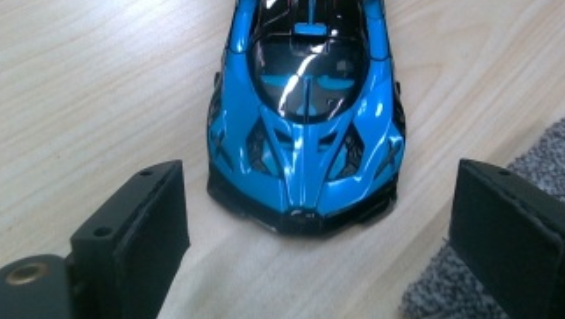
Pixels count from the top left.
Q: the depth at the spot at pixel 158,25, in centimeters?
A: 18.5 centimeters
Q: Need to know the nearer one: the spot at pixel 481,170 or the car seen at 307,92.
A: the spot at pixel 481,170
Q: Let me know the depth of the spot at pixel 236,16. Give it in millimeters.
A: 149 millimeters
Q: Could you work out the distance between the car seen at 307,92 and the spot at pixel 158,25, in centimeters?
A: 9.9 centimeters
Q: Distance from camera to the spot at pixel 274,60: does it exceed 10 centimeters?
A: yes
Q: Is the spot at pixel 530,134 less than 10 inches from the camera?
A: yes
